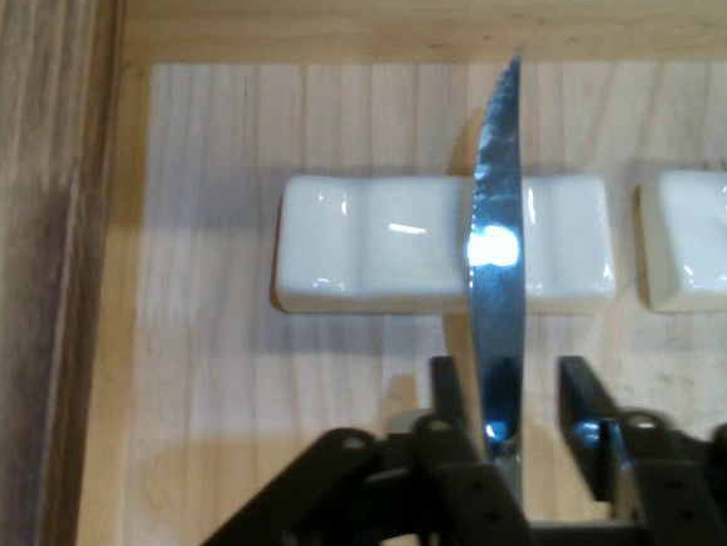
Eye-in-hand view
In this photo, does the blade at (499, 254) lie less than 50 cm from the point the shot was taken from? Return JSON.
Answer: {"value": true}
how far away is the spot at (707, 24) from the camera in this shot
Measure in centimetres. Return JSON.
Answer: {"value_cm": 24.7}
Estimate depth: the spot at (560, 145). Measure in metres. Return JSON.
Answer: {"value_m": 0.267}
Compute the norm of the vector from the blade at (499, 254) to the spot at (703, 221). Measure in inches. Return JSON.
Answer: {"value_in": 2.5}
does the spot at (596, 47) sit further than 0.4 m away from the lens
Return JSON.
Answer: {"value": false}
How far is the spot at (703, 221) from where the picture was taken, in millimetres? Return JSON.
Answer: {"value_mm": 237}
